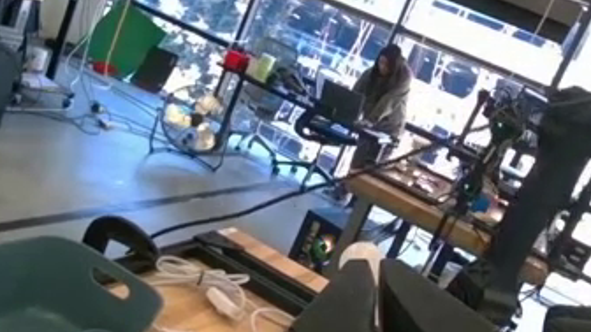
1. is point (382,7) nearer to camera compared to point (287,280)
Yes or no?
no
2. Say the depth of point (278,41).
5.08 m
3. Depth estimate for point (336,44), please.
4.89 m
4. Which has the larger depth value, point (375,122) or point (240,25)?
point (240,25)
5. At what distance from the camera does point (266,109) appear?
4.97 m
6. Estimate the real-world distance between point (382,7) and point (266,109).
1.30 m
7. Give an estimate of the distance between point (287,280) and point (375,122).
3.48 m
